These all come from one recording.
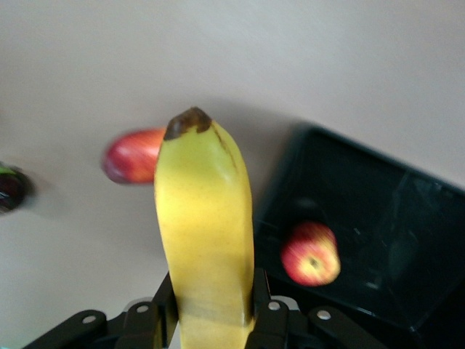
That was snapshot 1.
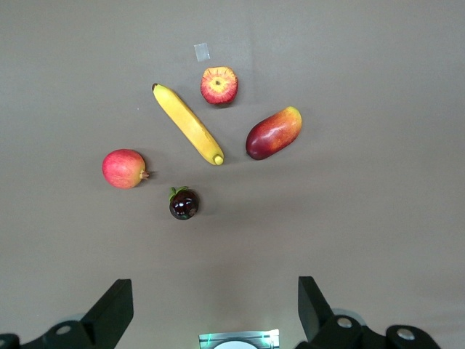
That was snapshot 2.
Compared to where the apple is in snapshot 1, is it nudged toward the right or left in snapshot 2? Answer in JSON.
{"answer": "left"}
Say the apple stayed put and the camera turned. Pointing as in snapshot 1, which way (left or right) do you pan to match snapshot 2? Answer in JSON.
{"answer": "right"}
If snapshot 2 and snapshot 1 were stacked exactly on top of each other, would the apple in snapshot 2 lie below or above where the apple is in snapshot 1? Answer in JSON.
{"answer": "above"}
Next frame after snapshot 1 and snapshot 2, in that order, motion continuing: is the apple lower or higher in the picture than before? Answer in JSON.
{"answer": "higher"}
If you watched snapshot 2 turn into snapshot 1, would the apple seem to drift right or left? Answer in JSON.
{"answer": "right"}
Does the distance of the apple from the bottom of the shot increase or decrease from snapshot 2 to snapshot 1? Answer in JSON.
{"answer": "decrease"}
